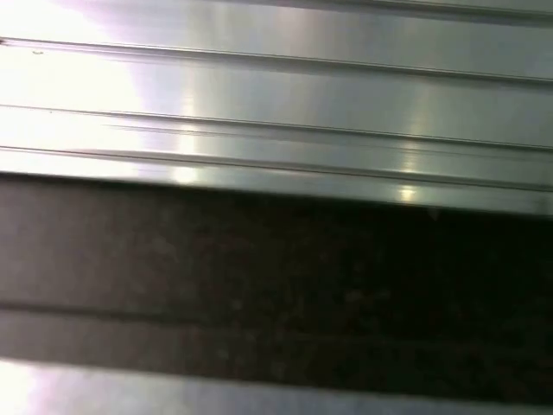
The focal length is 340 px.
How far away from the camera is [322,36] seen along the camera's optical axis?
0.637 ft

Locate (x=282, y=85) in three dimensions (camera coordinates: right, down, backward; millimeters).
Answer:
(3, -74, -200)

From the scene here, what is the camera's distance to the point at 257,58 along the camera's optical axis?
0.642 feet

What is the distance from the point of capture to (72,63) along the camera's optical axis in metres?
0.205

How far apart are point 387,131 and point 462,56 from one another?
0.058 metres

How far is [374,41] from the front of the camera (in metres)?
0.194

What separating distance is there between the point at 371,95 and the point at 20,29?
0.210 meters

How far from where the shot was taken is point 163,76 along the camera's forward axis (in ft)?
0.664

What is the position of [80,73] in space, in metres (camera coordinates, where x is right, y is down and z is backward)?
(-0.119, -0.084, -0.205)

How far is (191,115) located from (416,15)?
0.469 ft

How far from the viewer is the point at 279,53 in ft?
0.638

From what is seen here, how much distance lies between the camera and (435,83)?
19.5 centimetres

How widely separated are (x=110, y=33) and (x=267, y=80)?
97 mm

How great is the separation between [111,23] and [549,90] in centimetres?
25.4

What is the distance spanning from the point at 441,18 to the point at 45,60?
9.30 inches

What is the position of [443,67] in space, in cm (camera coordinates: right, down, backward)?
(9.5, -8.2, -19.3)

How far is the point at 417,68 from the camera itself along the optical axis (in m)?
0.193

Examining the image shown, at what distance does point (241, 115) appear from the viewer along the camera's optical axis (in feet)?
0.675
